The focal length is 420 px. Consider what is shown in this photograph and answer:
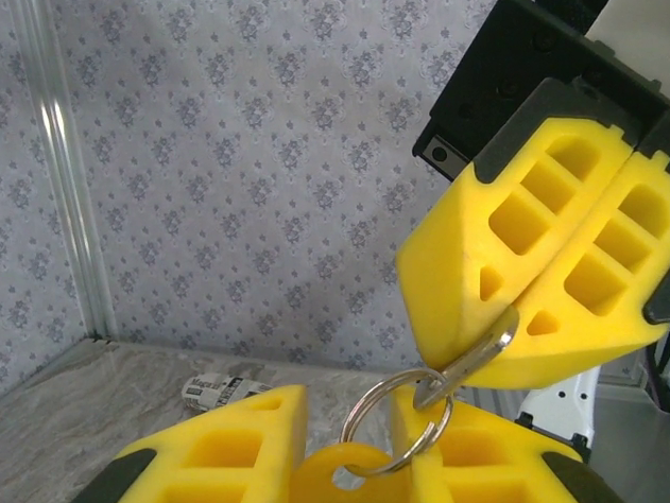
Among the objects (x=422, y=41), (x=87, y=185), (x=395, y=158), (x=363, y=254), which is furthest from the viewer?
(x=87, y=185)

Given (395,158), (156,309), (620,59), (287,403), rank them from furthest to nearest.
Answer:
1. (156,309)
2. (395,158)
3. (620,59)
4. (287,403)

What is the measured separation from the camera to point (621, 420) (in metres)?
0.606

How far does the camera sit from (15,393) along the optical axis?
2.182 feet

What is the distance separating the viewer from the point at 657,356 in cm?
60.2

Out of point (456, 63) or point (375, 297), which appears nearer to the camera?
point (456, 63)

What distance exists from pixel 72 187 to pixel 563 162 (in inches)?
33.76

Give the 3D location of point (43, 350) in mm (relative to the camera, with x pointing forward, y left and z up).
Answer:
(755, 530, -180)

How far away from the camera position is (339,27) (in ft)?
1.991

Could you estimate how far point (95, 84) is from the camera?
27.76 inches

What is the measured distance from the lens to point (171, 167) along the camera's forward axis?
28.84 inches

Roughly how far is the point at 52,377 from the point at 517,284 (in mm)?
833

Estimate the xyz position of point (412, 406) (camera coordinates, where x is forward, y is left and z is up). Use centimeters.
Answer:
(7.9, -1.5, -2.9)

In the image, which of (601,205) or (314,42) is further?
(314,42)

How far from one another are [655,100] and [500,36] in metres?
0.042

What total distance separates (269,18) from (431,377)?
668mm

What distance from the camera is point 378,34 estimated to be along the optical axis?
60.0 cm

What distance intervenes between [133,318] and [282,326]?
32.5 centimetres

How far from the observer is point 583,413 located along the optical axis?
0.371 metres

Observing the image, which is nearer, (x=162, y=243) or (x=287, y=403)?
(x=287, y=403)

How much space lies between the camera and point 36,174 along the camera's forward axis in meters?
0.714

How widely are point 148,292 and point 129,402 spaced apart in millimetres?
252

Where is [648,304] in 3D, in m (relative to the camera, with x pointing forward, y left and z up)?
(0.080, -0.061, -0.010)
